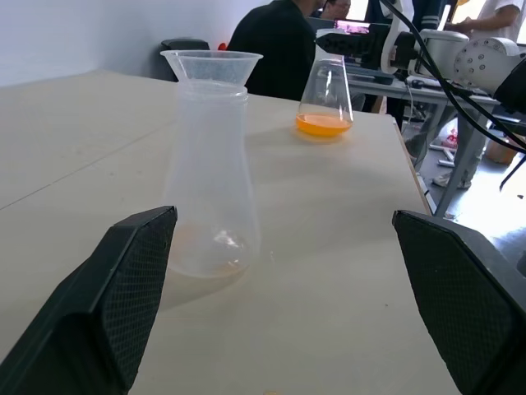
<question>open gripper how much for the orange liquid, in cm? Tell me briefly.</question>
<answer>The span of the orange liquid from edge to edge is 3.6 cm.</answer>
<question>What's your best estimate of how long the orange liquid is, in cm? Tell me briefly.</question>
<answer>At full length, the orange liquid measures close to 8.4 cm.</answer>
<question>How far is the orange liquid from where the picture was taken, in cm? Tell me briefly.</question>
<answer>Looking through the camera, the orange liquid is about 49.5 cm away.</answer>
